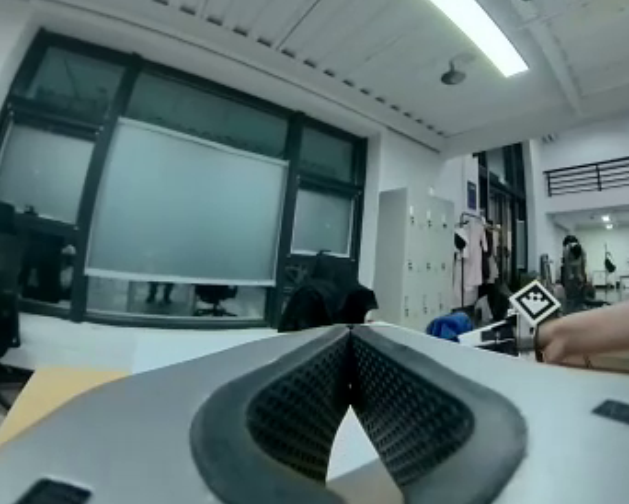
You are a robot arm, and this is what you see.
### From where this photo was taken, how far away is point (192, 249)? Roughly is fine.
2.5 m

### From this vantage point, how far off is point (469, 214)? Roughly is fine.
3.9 m

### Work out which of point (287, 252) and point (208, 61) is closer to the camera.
point (208, 61)

